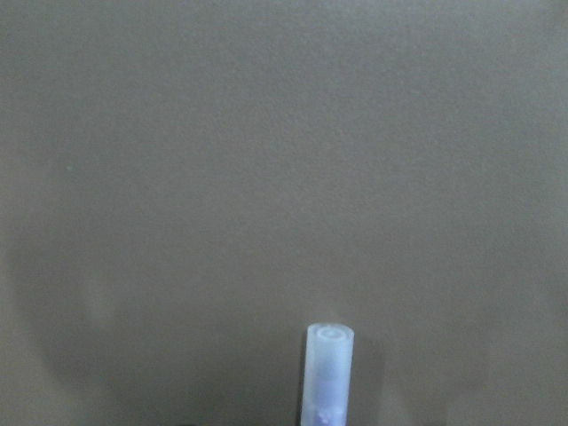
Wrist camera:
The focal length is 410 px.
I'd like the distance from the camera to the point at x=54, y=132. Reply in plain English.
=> Roughly 13.6 cm from the viewpoint.
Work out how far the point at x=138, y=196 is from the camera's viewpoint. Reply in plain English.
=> It's about 13.9 cm away.
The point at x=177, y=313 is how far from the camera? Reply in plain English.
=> 14.4 cm or so.
